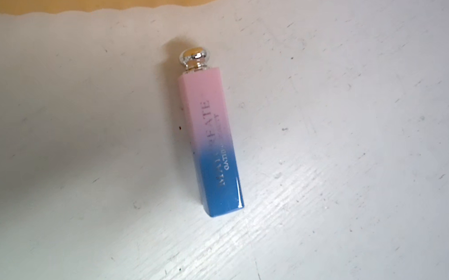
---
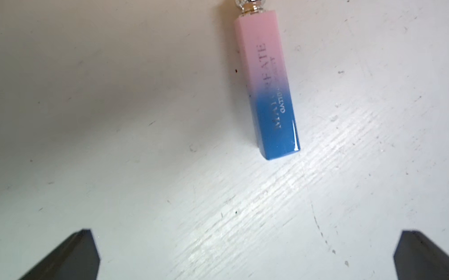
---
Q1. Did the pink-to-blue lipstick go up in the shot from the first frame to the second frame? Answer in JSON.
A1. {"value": "yes"}

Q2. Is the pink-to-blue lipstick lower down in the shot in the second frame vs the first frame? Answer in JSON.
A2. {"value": "no"}

